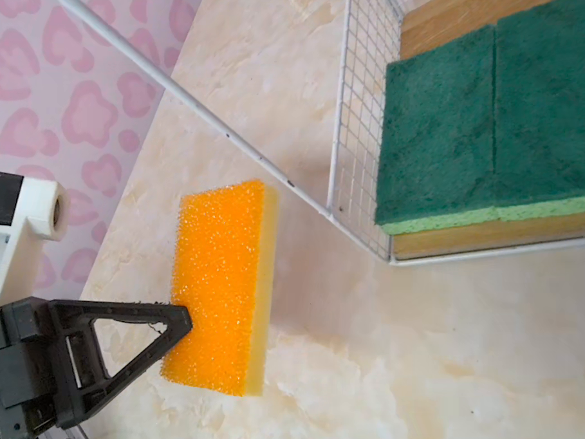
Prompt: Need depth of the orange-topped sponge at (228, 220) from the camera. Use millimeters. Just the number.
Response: 258

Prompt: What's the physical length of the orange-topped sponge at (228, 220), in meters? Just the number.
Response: 0.112

